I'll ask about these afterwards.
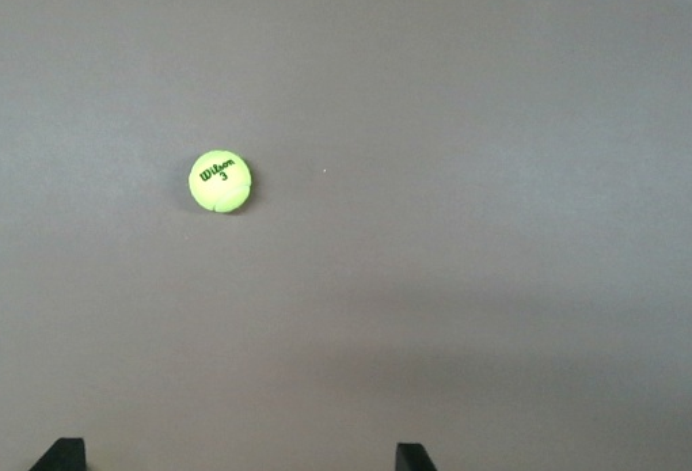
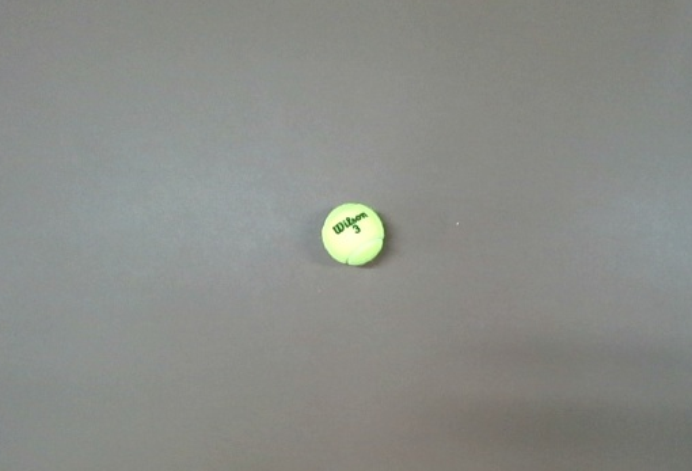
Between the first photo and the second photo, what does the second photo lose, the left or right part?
right
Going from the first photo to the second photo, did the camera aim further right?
no
